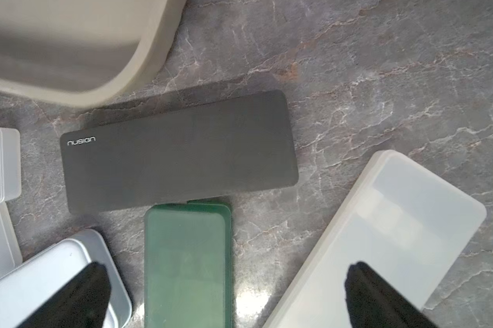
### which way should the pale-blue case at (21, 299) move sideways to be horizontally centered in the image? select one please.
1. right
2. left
1. right

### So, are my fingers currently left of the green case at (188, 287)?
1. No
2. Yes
1. No

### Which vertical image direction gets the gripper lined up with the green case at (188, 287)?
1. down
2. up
1. down

